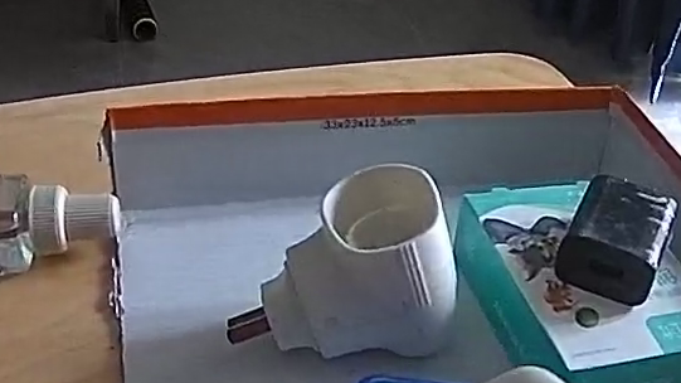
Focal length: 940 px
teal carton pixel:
593,315
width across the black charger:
1.3 inches.
